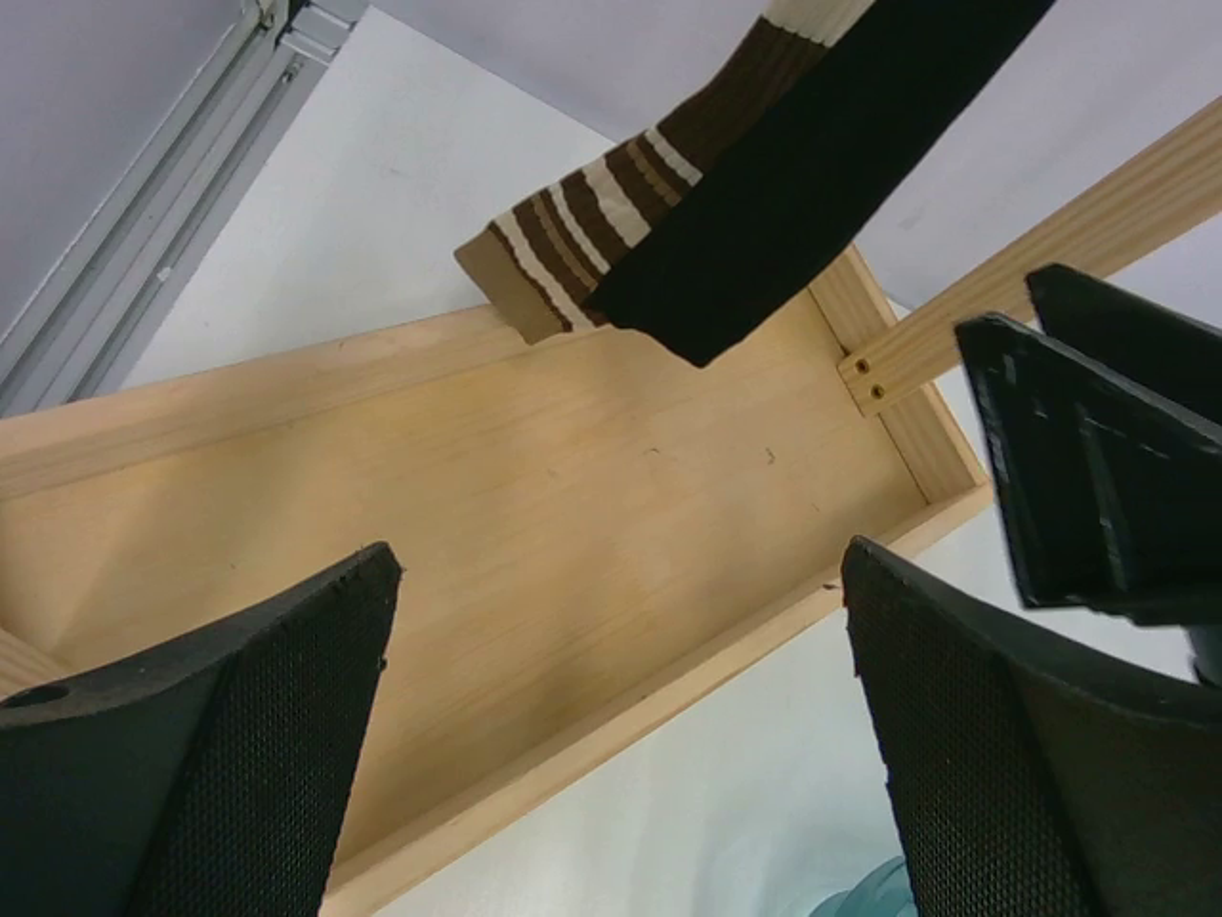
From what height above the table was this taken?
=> 39.4 cm
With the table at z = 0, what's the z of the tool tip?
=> 26.2 cm
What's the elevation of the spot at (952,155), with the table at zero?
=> 11.8 cm
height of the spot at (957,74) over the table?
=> 29.9 cm
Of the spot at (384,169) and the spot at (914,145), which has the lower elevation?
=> The spot at (384,169)
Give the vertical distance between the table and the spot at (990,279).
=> 14.5 cm
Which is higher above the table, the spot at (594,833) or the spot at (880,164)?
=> The spot at (880,164)
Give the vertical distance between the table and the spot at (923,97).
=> 29.0 cm
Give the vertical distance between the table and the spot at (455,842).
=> 5.2 cm
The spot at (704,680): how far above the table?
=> 5.2 cm
